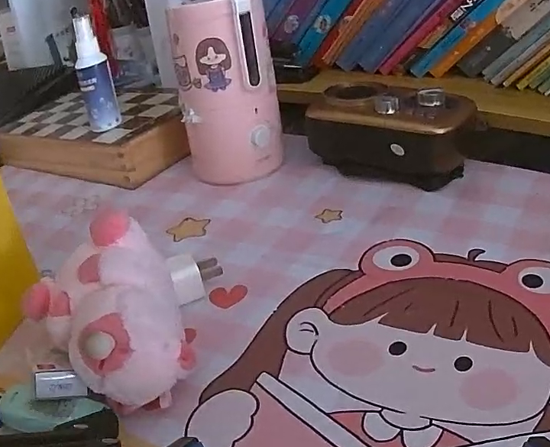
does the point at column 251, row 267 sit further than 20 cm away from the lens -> Yes.
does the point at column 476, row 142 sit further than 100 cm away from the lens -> No.
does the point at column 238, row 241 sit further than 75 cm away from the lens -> No.
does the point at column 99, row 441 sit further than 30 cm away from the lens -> No.
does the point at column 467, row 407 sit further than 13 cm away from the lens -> Yes.
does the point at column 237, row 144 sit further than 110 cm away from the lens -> No.
